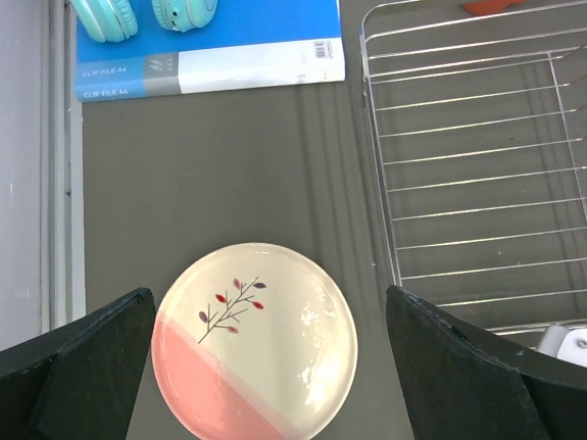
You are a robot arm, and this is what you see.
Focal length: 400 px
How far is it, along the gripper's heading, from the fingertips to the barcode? 38.2 cm
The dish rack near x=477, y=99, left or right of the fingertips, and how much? 23.0 cm to the right
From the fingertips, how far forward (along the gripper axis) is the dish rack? 32.7 cm
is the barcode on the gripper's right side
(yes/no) Yes
